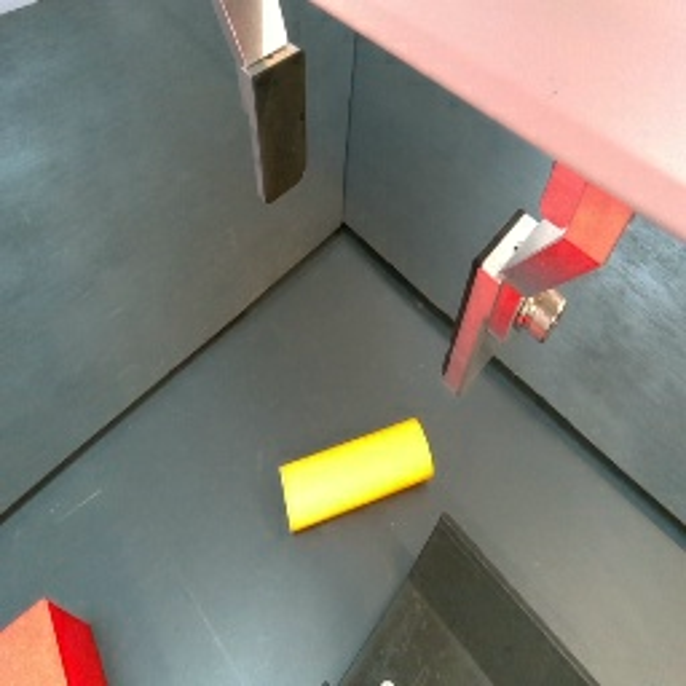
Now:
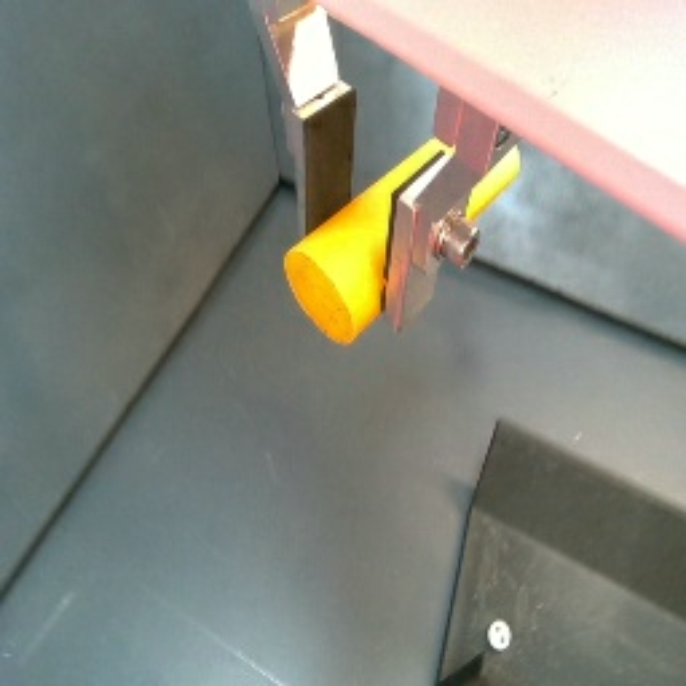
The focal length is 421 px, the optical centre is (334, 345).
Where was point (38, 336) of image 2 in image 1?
[118, 299]
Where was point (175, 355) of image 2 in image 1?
[217, 345]
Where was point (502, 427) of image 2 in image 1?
[444, 520]
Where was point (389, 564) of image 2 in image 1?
[324, 588]
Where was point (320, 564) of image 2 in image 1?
[270, 559]
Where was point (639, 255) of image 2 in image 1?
[657, 418]
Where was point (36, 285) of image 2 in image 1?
[124, 262]
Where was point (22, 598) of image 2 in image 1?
[70, 479]
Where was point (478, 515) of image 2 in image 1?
[410, 587]
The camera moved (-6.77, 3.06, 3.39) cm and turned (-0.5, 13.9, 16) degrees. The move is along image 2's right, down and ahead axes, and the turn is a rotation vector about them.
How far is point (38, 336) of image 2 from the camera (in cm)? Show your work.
Match in image 1: (118, 299)
Lens distortion: small, but non-square pixels can throw off triangulation
Depth by eye ≈ 22.6 cm
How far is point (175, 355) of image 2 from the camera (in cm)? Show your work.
Match in image 1: (217, 345)
Lens distortion: small
Without the rotation = (217, 345) rotated by (0.5, -13.9, -16) degrees = (103, 392)
Shift in x = 103 − 175 = -72 px
Pixels from centre = 103 − 334 = -231 px
Depth = (focal length × move right − pixels from centre × move ahead) / shift = (421 × (-6.77) − (-231) × 3.39) / (-72) = (-2850.17 − (-783.09)) / (-72) = -2067.08 / (-72) = 28.7 cm
